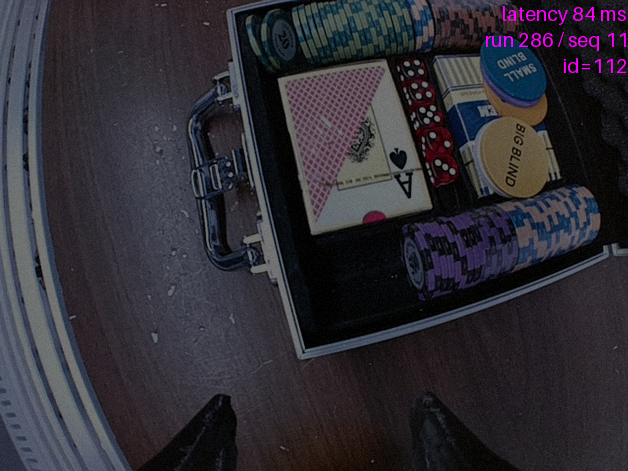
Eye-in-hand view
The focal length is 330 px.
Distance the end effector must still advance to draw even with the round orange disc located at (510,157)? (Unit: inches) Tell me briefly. Roughly 4.0 inches.
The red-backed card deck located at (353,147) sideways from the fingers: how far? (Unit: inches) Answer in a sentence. My estimate is 0.6 inches right.
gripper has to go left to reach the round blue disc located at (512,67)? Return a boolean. false
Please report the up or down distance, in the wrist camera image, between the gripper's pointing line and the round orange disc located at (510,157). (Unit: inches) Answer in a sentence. Nudge it 2.4 inches up.
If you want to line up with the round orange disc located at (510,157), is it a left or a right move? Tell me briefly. right
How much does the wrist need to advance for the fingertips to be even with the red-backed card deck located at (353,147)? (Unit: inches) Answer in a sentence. That'd be 4.2 inches.
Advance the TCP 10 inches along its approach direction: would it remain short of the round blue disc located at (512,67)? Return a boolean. false
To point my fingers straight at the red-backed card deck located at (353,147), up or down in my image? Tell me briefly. Up, as the camera sees it.
